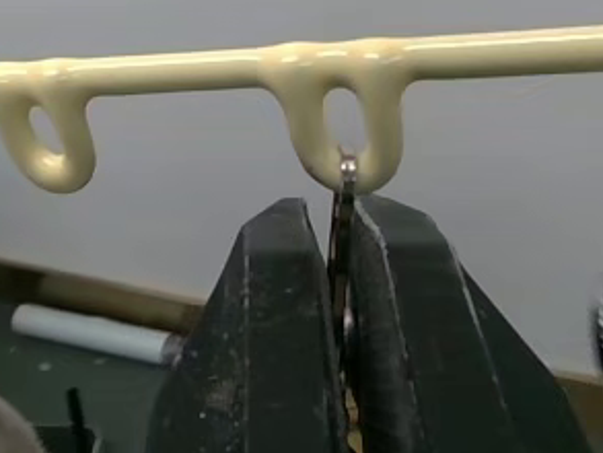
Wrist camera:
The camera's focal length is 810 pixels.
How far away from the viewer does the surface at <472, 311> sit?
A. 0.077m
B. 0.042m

A

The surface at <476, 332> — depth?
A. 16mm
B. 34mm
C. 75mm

C

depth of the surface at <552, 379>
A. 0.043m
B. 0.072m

B

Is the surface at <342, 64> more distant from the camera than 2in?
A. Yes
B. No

A

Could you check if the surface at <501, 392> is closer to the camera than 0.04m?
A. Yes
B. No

B

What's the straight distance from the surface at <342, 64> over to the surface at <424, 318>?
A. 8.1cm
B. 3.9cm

B

